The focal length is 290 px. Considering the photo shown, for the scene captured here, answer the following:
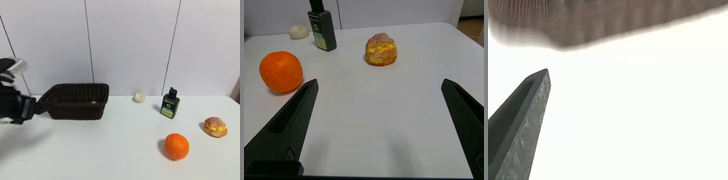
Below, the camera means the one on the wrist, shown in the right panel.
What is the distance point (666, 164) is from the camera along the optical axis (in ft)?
1.027

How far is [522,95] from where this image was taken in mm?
105

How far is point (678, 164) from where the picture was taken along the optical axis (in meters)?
0.311

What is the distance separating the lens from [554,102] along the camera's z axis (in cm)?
34.9

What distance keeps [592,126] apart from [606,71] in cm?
6.6

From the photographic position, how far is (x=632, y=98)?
33.6 cm

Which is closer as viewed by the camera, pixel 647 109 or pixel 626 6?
pixel 626 6

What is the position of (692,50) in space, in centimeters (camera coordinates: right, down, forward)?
(10.1, -4.6, 33.8)

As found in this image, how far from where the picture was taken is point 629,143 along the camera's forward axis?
324mm

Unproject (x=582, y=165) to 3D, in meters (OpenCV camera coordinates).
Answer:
(-0.028, 0.084, 0.327)

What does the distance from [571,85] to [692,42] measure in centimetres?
15.4

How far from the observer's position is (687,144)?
1.032 feet

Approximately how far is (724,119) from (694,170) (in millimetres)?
65

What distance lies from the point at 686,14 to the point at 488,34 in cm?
25.7

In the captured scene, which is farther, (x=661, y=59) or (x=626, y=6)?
(x=661, y=59)

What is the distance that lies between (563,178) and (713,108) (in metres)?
0.184

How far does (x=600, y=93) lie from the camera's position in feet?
1.124

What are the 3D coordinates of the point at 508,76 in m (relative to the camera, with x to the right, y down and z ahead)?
(-0.123, -0.018, 0.369)

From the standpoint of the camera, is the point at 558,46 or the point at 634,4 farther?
the point at 558,46

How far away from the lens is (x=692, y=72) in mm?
332

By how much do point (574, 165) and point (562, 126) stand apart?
0.152 ft
